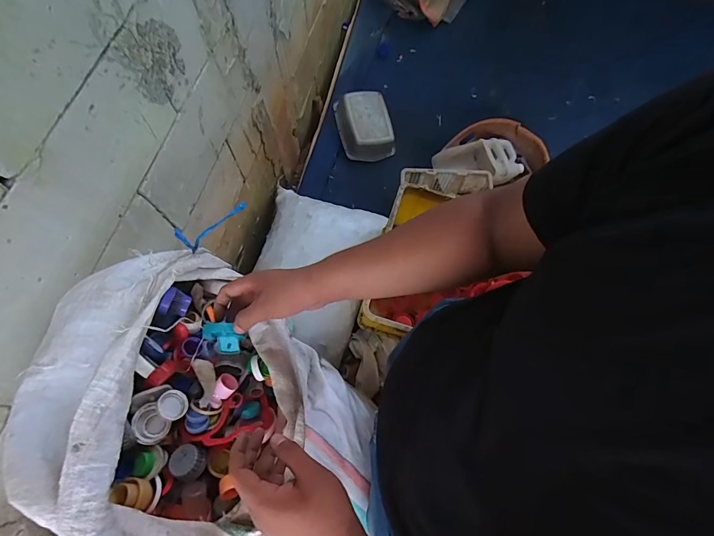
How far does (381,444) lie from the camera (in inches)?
16.35

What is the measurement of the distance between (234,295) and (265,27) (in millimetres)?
976

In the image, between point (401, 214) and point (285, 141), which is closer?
point (401, 214)

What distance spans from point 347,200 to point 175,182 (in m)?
0.97

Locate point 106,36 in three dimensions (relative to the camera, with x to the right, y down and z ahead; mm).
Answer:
(-400, -371, 598)

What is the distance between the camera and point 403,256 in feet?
1.53

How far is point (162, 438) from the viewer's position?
20.28 inches

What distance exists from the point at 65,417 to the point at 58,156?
37.6cm

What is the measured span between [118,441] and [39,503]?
0.08m

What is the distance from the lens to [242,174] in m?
1.20

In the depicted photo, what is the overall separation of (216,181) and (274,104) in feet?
1.44

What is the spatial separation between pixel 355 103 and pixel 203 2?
0.94 m

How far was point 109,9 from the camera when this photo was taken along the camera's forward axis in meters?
0.59

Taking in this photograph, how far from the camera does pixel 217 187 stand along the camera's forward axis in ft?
3.50

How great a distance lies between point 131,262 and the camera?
56.5cm

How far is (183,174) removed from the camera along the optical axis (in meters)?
0.87

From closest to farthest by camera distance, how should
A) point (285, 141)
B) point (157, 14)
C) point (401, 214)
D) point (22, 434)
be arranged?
1. point (22, 434)
2. point (157, 14)
3. point (401, 214)
4. point (285, 141)

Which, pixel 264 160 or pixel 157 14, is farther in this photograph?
pixel 264 160

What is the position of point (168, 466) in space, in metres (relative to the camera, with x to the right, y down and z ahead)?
(-0.258, 0.272, 0.512)

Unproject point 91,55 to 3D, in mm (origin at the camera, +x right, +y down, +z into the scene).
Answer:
(-408, -327, 574)

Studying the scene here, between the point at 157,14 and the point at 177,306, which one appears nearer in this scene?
the point at 177,306

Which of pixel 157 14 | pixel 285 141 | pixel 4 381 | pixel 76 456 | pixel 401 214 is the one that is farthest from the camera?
pixel 285 141

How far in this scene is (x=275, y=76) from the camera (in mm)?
1262
